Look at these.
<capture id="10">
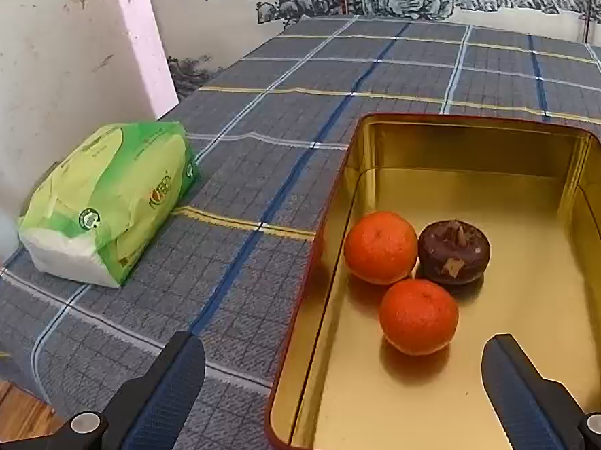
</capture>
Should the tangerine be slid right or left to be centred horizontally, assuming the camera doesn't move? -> left
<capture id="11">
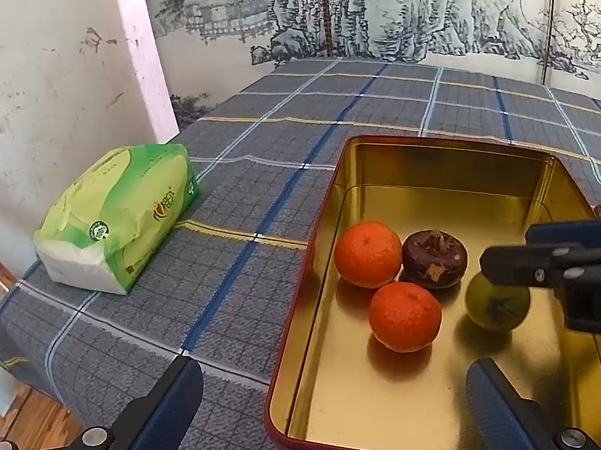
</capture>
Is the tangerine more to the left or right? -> right
